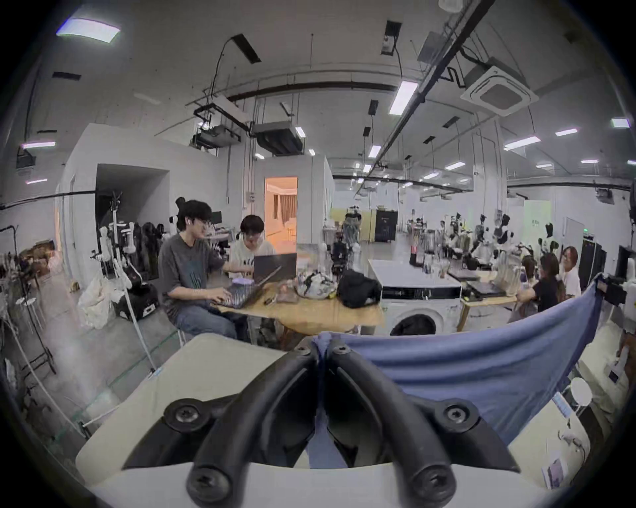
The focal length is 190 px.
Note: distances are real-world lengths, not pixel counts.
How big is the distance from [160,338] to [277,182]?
5.642m

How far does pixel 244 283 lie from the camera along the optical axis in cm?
114.8

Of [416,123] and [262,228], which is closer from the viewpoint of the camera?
[262,228]

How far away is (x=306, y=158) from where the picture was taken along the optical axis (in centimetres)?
547.1

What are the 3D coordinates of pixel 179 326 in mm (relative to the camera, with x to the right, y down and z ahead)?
(-925, 482, 976)

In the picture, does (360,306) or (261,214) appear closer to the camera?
(360,306)

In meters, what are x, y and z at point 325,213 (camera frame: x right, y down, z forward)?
(0.245, -1.420, 6.391)

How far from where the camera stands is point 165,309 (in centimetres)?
99.4

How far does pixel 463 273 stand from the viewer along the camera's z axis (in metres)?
1.428

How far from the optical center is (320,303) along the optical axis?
3.540 feet

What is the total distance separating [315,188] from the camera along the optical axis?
223.59 inches

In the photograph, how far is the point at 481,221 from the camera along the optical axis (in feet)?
12.237

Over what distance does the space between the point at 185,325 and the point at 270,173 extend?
5615 mm

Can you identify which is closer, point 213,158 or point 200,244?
point 200,244

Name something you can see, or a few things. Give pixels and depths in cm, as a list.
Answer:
- wood table [310,310]: 100.5 cm
- washer [420,301]: 104.4 cm

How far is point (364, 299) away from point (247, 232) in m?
1.070

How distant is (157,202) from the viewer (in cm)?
336.2

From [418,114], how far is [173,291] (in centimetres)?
791.8
